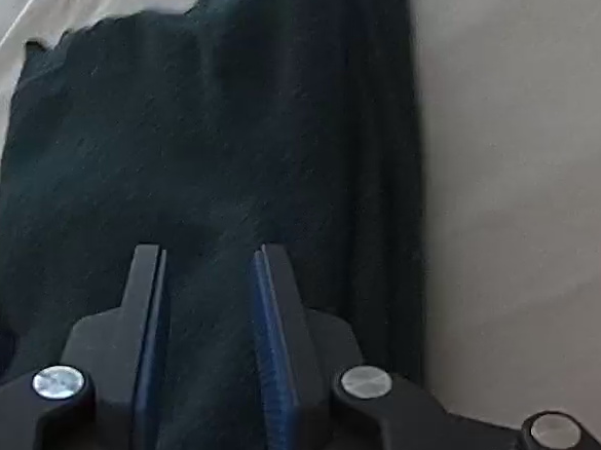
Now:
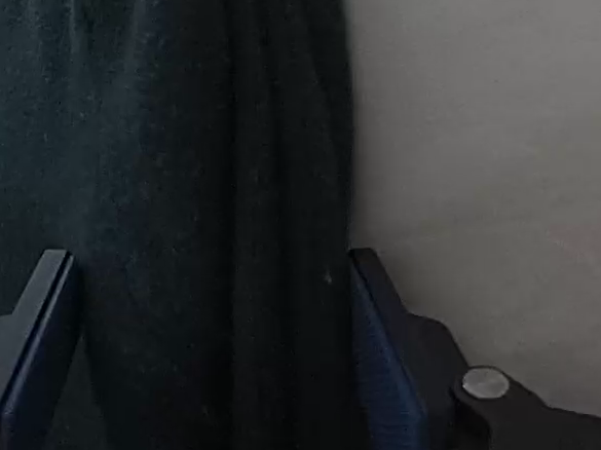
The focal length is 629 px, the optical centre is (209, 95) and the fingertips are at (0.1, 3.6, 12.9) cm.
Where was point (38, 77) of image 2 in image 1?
[168, 117]
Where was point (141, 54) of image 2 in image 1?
[289, 103]
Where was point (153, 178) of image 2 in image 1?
[302, 193]
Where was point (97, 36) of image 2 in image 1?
[236, 88]
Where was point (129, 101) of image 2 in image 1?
[280, 135]
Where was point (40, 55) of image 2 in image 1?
[168, 100]
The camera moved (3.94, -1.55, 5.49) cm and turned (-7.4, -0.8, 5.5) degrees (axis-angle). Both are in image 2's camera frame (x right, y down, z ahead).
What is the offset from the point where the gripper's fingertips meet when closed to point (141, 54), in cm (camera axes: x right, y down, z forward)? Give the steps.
In image 1: (289, 103)
Lens distortion: small
Corrected for the turn = (289, 103) rotated by (7.4, 0.8, -5.5) degrees = (295, 13)
Shift in x = 295 - 141 = 154 px
Pixels from centre = 295 - 209 = 86 px
Depth = (focal length * move right - pixels from centre * move ahead) / shift = (629 * 3.94 - 86 * 5.49) / 154 = (2478.26 - 472.14) / 154 = 2006.12 / 154 = 13.0 cm
Right of the camera = (x - centre x) * depth / focal length = (141 - 209) * 13.0 / 629 = -1.4 cm
Down from the camera = (y - centre y) * depth / focal length = (54 - 95) * 13.0 / 629 = -0.8 cm
From the fingertips = (right, down, depth) - fingertips = (-1.4, -0.8, 13.0) - (0.1, 3.6, 12.9) = (-1.5, -4.4, 0.1) cm
Would the fingertips close on that exact spot? no
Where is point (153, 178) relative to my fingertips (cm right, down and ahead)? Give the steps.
In image 1: (302, 193)
Lens distortion: small
Corrected for the turn = (302, 193) rotated by (7.4, 0.8, -5.5) degrees = (315, 102)
Shift in x = 315 - 153 = 162 px
Pixels from centre = 315 - 209 = 106 px
Depth = (focal length * move right - pixels from centre * move ahead) / shift = (629 * 3.94 - 106 * 5.49) / 162 = (2478.26 - 581.94) / 162 = 1896.32 / 162 = 11.7 cm
Right of the camera = (x - centre x) * depth / focal length = (153 - 209) * 11.7 / 629 = -1.0 cm
Down from the camera = (y - centre y) * depth / focal length = (178 - 95) * 11.7 / 629 = 1.5 cm
From the fingertips = (right, down, depth) - fingertips = (-1.0, 1.5, 11.7) - (0.1, 3.6, 12.9) = (-1.1, -2.1, -1.2) cm
Would the fingertips close on that exact spot? no
